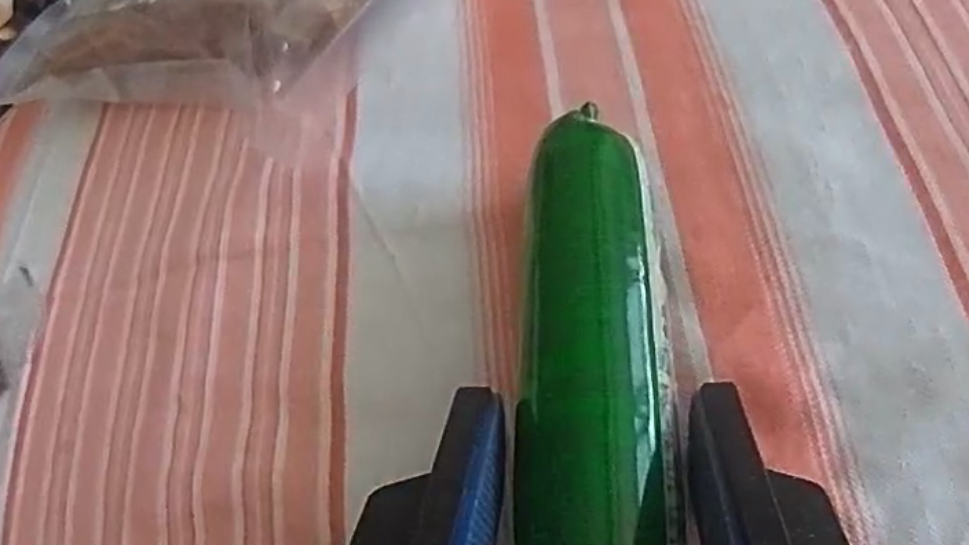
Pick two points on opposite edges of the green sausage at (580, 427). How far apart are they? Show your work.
Physical span: about 2.1 cm
Opposite edges: (515, 432), (671, 421)
Apparent span = sqrt((671 - 515)^2 + (432 - 421)^2) = 156 px
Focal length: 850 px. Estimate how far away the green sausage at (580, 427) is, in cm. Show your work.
Depth = focal length * physical span / apparent span = 850 * 2.1 / 156 = 11.4 cm
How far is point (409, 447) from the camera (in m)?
0.135
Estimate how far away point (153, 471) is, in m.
0.140
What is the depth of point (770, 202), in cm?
15.2
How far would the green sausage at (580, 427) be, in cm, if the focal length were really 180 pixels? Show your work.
Depth = focal length * physical span / apparent span = 180 * 2.1 / 156 = 2.4 cm
